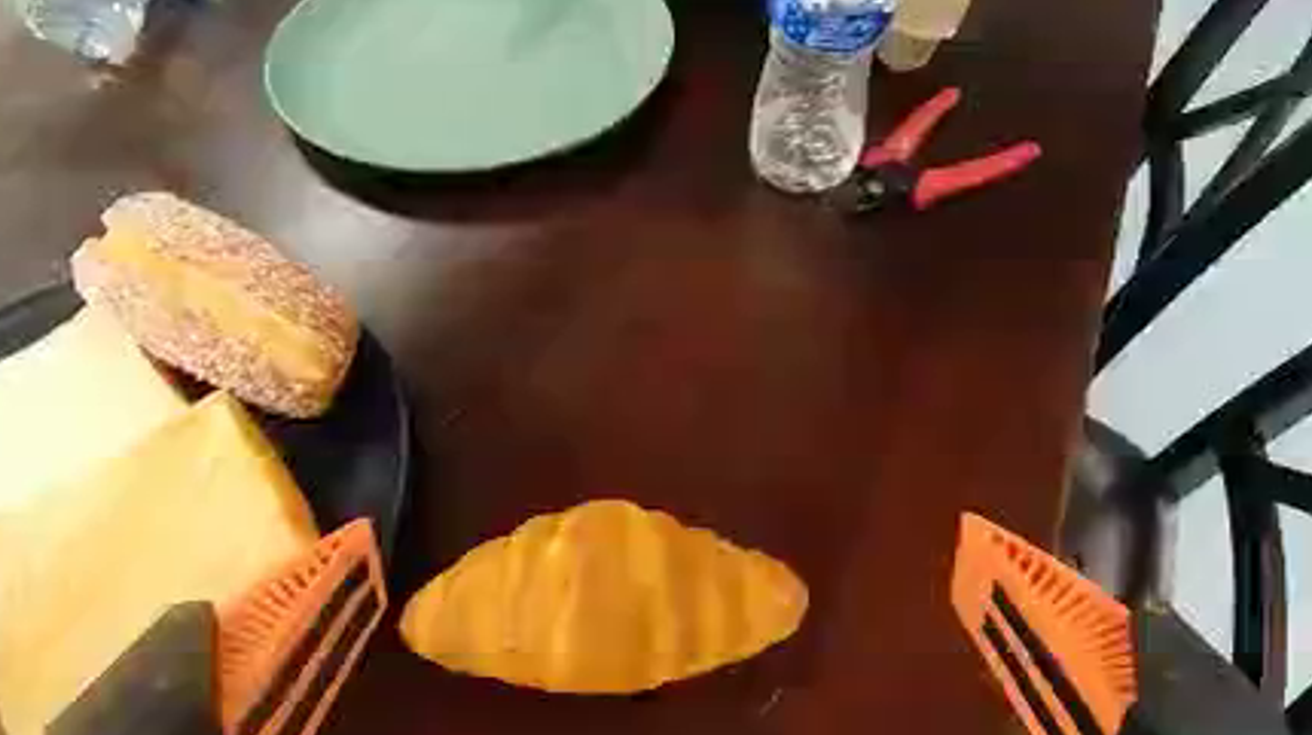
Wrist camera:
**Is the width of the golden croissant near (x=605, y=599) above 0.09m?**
Nope.

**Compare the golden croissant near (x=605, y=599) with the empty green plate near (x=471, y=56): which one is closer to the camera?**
The golden croissant is nearer.

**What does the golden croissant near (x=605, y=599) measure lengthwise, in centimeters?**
Best guess, 14.0cm.

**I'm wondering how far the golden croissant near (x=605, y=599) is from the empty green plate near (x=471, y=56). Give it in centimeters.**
38.3cm or so.

